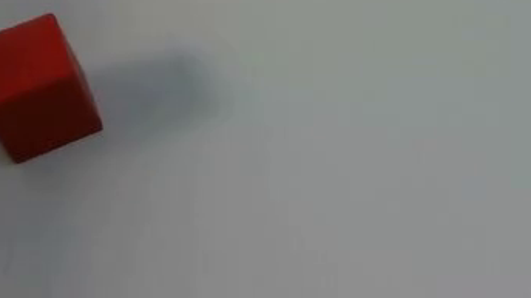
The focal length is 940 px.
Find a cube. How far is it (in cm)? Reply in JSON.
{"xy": [34, 87], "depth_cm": 48.0}
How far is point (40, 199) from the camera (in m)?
0.49
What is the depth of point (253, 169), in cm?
49.4
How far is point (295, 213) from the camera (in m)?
0.47
